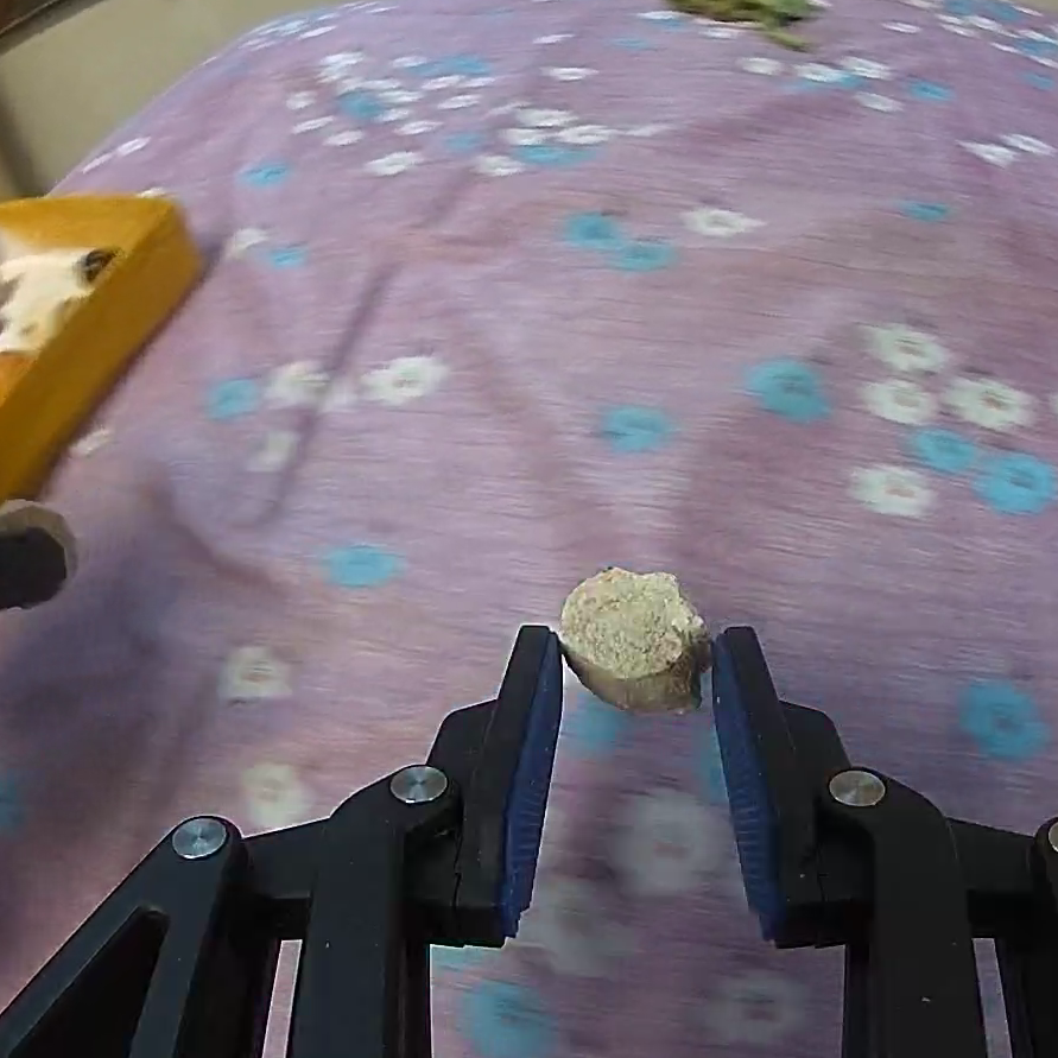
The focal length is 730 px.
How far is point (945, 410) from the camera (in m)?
0.212
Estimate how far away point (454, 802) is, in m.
0.075
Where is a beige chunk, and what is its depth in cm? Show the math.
Location: (631, 628)
Opposite edges: (626, 709), (640, 573)
Span in the image = sqrt((640 - 626)**2 + (709 - 573)**2) = 137 px
Real span ~ 2.4 cm
Distance = focal length * real span / span in the image = 730 * 2.4 / 137 = 12.8 cm
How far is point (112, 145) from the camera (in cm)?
44.3
